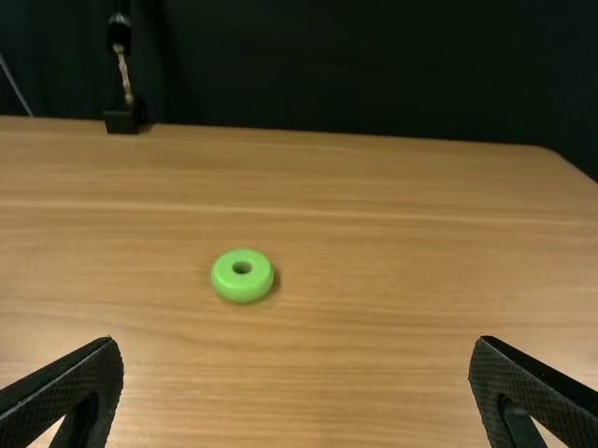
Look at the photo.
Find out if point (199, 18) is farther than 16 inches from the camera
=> Yes
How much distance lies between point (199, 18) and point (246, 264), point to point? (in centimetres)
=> I get 48 centimetres.
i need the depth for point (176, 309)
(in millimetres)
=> The camera is 294 millimetres from point (176, 309).
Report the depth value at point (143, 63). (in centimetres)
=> Somewhere near 64 centimetres.
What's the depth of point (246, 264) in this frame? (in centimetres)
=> That's 32 centimetres.
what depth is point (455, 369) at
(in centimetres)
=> About 27 centimetres.
